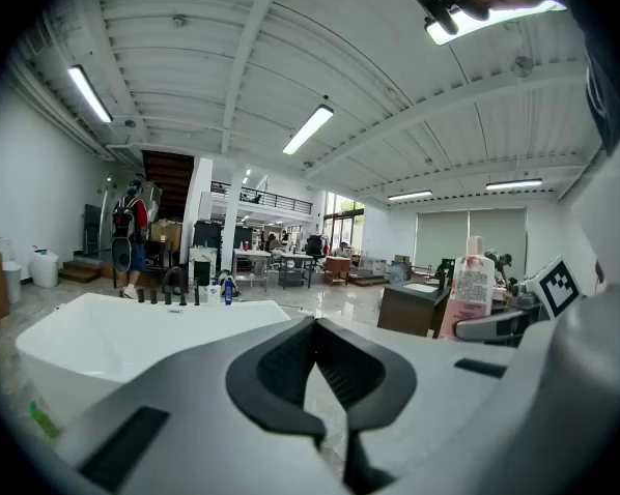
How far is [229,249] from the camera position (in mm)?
2986

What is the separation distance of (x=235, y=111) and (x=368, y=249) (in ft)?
18.239

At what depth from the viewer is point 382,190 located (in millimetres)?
3931

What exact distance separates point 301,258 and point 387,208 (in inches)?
153.55

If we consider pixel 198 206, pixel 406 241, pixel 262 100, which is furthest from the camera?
pixel 406 241

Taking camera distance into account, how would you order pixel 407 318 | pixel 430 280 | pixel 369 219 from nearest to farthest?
1. pixel 407 318
2. pixel 430 280
3. pixel 369 219

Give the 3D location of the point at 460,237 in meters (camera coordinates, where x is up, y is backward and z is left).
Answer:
(0.280, -3.738, -4.748)

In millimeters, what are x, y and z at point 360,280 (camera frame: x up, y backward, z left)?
(-1015, -4626, -1542)

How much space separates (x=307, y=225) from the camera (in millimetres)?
5995

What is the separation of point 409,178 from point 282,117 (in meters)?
3.143

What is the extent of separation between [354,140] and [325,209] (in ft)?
11.924

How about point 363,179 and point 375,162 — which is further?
point 363,179

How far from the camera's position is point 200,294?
2.403m

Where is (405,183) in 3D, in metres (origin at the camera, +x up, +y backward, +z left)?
(1.586, -3.336, -2.381)

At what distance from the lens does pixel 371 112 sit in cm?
157.6

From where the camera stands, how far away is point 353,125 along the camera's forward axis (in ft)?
6.273

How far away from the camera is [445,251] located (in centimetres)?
413.9

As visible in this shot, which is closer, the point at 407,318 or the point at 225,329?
the point at 225,329

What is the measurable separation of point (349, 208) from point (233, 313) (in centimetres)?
519.8

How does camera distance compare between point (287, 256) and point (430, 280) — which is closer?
point (287, 256)

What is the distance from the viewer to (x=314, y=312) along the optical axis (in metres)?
2.467

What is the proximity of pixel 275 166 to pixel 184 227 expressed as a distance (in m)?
2.331

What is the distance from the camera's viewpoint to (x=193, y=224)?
315.4 centimetres
